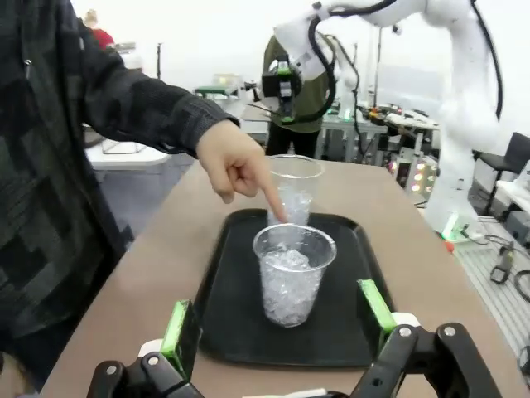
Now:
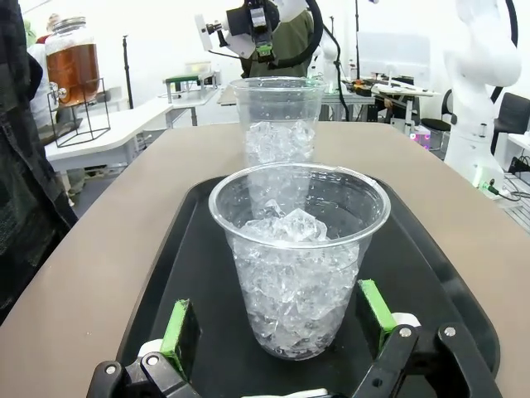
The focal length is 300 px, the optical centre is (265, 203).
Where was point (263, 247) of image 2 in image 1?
[274, 268]
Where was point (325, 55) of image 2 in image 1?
[344, 83]
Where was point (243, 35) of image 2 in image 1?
[273, 97]
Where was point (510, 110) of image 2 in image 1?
[517, 149]
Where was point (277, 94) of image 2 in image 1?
[292, 178]
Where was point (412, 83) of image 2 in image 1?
[426, 115]
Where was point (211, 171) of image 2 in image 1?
[239, 201]
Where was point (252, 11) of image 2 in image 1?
[281, 83]
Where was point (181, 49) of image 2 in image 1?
[210, 58]
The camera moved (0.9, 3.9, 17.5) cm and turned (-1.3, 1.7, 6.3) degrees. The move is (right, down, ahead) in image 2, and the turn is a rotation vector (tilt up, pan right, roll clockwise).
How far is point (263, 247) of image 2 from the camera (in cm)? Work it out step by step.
In image 1: (274, 268)
Lens distortion: small
Without the rotation = (274, 268) rotated by (1.3, -1.7, -6.3) degrees = (272, 260)
Parallax in y = 260 - 247 = 13 px
Pixels from centre = 260 - 203 = 57 px
Depth = (focal length * move down - pixels from centre * move ahead) / parallax = (300 * 3.9 - 57 * 17.5) / 13 = (1170 - 997.5) / 13 = 172.5 / 13 = 13.3 cm
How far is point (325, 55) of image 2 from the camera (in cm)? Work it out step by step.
In image 1: (344, 83)
Lens distortion: too large to triangulate
Depth by eye: about 204.2 cm
